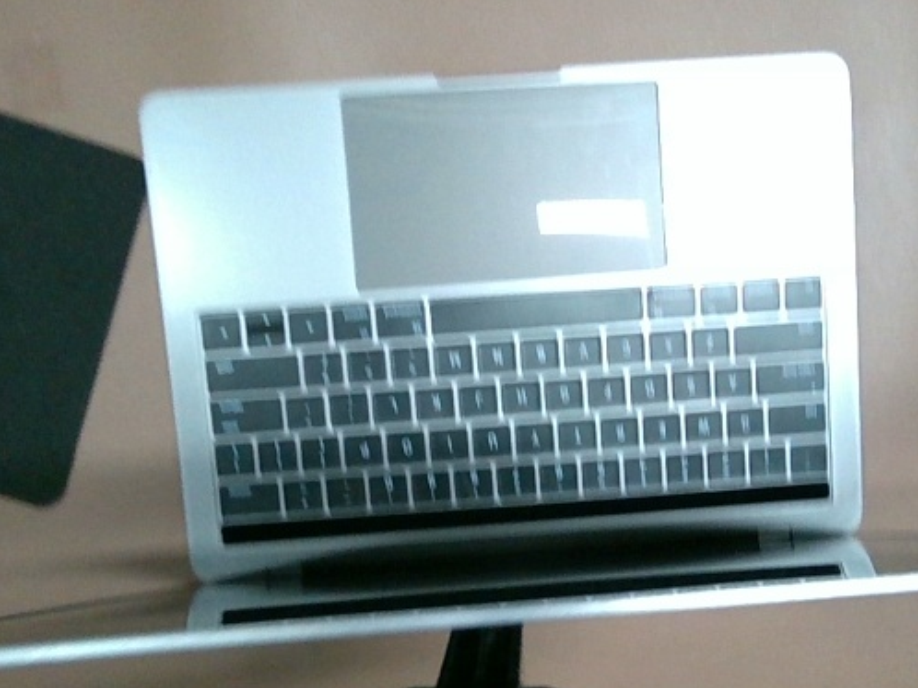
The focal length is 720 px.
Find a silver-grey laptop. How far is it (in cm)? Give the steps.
Location: (537, 307)
Opposite edges: (167, 336), (854, 285)
Apparent size = √((854 - 167)² + (336 - 285)²) = 689 px
Real size ≈ 30.3 cm
Distance = focal length × real size / apparent size = 720 × 30.3 / 689 = 31.7 cm
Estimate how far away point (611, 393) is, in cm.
31.7
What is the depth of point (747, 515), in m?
0.33
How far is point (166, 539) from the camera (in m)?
0.32
